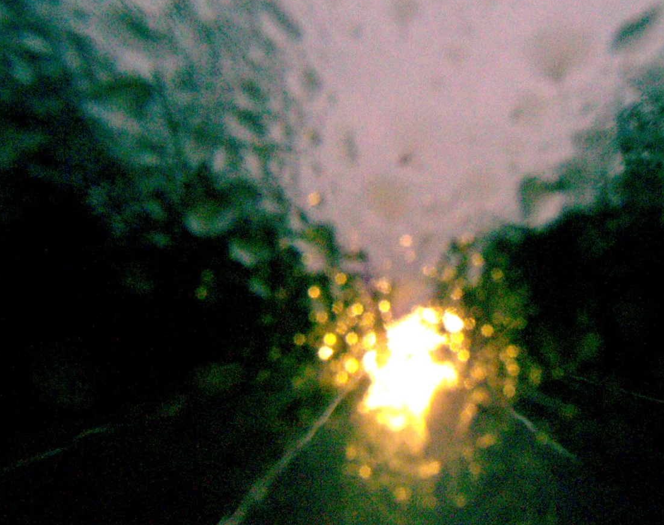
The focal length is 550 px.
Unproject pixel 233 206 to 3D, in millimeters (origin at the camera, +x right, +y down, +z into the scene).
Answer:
(-3405, -1901, 20173)

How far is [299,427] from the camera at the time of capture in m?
9.77

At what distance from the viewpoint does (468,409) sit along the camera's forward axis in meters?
10.3

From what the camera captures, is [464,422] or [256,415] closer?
[464,422]

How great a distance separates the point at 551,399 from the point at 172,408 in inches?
364

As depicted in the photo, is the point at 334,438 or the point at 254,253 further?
the point at 254,253

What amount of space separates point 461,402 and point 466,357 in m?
16.5

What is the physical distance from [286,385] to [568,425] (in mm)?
10931

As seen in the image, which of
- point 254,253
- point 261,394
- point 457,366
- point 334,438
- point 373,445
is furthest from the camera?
point 254,253

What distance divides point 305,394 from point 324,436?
6.49 m

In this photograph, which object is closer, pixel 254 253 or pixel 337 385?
pixel 337 385

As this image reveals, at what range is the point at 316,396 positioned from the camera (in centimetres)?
1440

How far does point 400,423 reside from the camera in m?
9.14

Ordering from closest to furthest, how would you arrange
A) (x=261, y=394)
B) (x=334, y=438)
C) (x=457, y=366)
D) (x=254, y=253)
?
(x=334, y=438) → (x=261, y=394) → (x=457, y=366) → (x=254, y=253)

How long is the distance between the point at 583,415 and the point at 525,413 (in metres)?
1.04

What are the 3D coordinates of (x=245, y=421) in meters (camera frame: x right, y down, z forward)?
(-1.78, 3.23, 11.15)

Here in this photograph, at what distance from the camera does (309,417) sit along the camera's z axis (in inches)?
428

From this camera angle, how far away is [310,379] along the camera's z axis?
19571 millimetres

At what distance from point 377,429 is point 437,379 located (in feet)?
25.9

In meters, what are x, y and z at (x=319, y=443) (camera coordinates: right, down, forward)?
(-0.21, 2.66, 7.93)

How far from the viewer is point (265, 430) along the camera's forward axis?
32.2 feet

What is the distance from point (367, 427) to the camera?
907 centimetres

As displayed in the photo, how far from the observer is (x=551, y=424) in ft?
27.6
